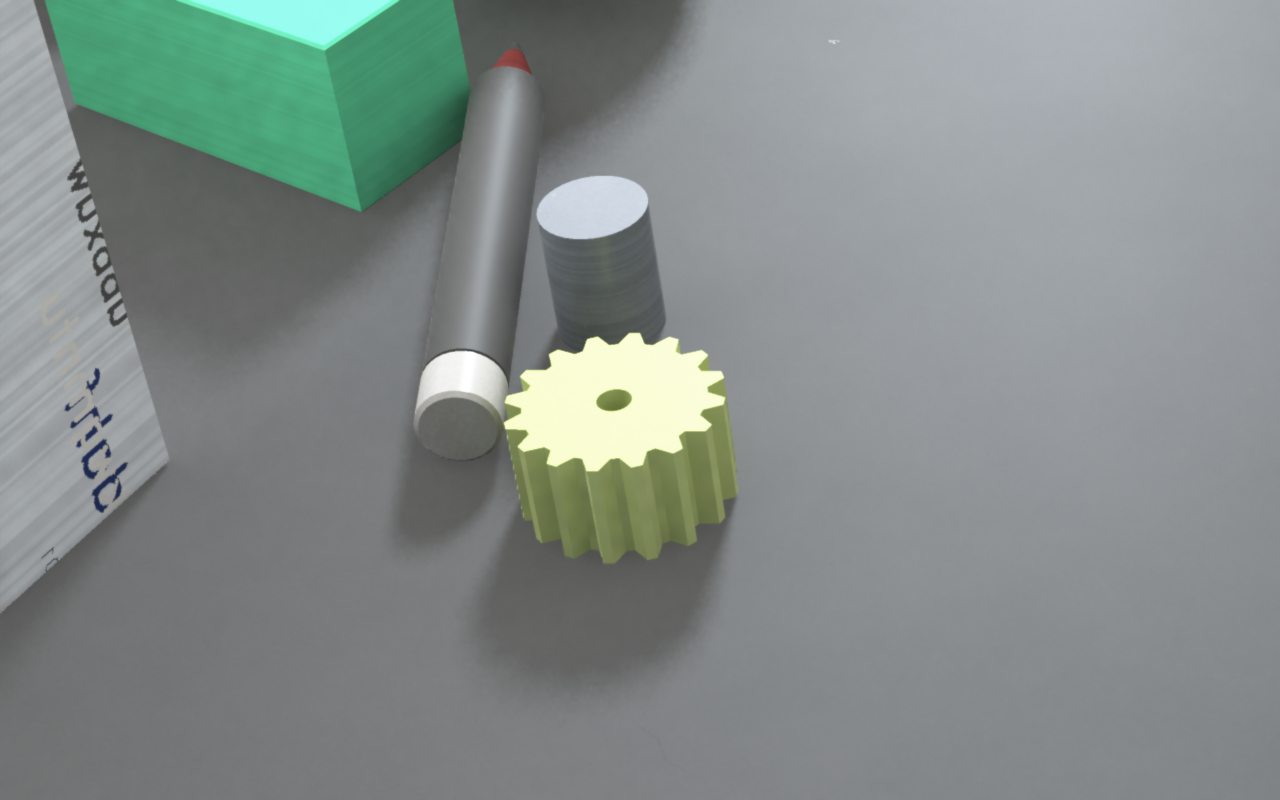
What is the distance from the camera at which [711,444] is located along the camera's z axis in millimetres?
538

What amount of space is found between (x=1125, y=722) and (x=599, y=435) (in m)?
0.112

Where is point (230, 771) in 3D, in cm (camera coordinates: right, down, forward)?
(-7.3, 6.6, 51.2)

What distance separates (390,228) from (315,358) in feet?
0.159

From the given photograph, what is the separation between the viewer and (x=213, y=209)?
66.1cm

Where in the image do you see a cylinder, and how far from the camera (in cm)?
(601, 261), 58.2 cm

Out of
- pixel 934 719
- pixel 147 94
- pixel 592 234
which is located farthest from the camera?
pixel 147 94

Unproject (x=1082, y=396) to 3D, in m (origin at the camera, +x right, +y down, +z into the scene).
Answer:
(0.087, -0.001, 0.564)

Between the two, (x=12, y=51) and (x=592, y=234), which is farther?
(x=592, y=234)

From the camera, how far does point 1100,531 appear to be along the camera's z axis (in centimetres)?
53.2

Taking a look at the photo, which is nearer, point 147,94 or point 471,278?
point 471,278

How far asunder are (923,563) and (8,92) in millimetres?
188

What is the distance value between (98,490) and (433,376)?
7.0 centimetres

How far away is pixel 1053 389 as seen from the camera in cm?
56.7

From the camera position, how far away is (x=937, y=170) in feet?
2.081

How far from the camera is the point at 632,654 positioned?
0.522 metres

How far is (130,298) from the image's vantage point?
2.089 feet

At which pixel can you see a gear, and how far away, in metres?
[622,447], 0.534 metres

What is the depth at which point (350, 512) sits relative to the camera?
56.6 cm
